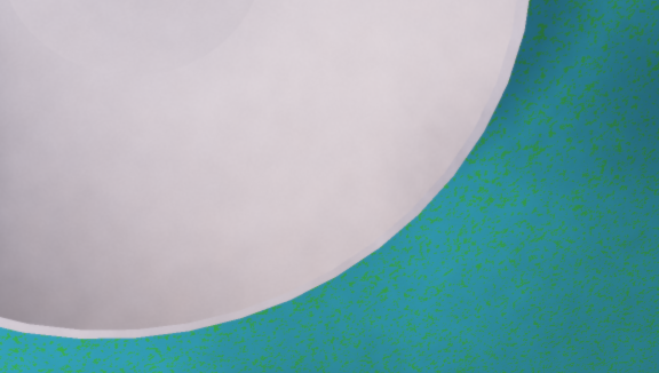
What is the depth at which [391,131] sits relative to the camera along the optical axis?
216 millimetres

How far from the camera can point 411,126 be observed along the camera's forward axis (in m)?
0.213

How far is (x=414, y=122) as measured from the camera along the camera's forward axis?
0.212 metres

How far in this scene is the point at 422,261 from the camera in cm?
30.6

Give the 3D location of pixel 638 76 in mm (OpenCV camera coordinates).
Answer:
(102, -36, 280)

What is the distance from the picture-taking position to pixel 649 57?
0.904ft

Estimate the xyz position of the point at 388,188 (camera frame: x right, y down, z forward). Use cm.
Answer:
(1.5, 0.0, 21.5)

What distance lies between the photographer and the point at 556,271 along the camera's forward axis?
334 mm

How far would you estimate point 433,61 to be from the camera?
20.6 centimetres

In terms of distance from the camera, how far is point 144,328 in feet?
0.684

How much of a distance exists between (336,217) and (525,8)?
0.238 ft
